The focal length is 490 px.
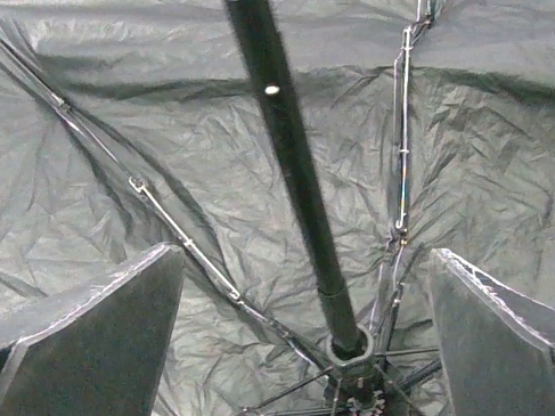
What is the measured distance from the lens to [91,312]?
3.55 inches

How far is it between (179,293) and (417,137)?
0.892ft

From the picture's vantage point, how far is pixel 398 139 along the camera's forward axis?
13.99 inches

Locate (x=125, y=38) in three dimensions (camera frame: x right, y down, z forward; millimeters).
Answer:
(-144, -163, 481)

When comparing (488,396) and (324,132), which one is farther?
(324,132)

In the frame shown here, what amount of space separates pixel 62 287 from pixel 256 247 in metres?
0.144

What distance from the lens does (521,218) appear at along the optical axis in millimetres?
306

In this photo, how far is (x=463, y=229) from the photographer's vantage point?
1.023 feet

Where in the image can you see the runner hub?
(352, 350)

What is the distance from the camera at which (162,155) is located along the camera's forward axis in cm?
40.2

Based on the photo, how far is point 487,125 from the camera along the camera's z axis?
34.1 cm

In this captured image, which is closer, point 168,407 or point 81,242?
point 168,407

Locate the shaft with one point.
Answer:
(285, 138)

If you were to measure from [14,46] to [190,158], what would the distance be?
0.264 meters

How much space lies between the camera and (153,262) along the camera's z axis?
0.123 meters

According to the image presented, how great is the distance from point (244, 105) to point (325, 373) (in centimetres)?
22.5

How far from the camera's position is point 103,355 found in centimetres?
8.3

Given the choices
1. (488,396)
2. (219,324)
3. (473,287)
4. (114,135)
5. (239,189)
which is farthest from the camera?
(114,135)

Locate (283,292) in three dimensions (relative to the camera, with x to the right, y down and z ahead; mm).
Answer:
(4, 55, 322)
